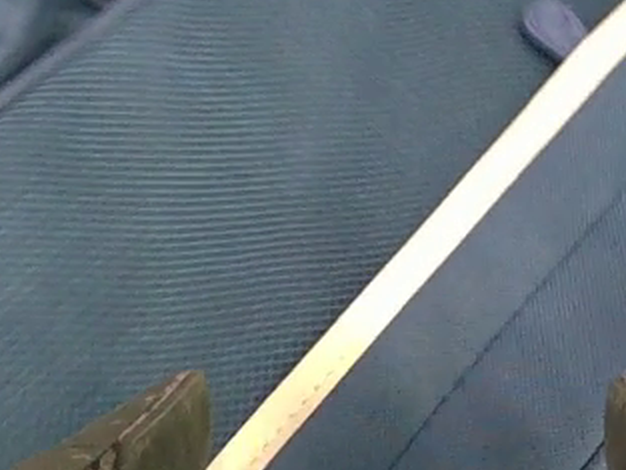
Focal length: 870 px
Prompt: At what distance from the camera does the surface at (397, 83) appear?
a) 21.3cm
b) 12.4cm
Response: a)

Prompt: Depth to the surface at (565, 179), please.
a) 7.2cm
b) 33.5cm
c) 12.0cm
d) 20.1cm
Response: d)

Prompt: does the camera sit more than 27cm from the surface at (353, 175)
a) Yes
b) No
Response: b)

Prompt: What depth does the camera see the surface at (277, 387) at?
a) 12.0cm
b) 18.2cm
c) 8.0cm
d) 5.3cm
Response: b)

